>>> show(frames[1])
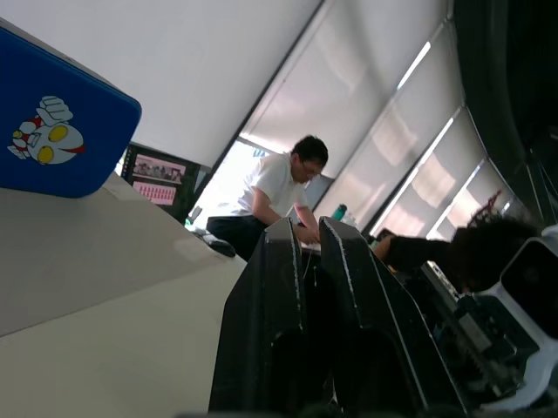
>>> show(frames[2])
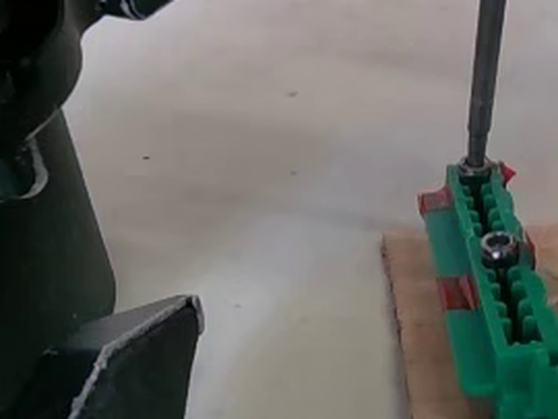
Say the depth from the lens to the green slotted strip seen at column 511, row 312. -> Somewhere near 9.8 centimeters.
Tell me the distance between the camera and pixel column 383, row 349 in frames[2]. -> About 11.3 centimeters.
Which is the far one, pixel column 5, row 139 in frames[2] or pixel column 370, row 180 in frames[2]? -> That's pixel column 370, row 180 in frames[2].
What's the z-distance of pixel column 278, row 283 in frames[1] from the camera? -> Roughly 6.3 centimeters.
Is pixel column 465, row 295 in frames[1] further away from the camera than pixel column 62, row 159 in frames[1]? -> nope
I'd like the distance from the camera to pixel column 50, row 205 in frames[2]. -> 10.5 centimeters, roughly.
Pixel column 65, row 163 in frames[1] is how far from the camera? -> About 49.8 centimeters.
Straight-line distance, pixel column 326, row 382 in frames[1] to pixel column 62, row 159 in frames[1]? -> About 54.0 centimeters apart.
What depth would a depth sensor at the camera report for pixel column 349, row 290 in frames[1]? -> Looks like 6.3 centimeters.
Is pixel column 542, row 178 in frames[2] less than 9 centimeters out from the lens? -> nope
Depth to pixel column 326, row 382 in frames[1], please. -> Roughly 6.9 centimeters.
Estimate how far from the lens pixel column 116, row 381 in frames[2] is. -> The camera is 8.0 centimeters from pixel column 116, row 381 in frames[2].
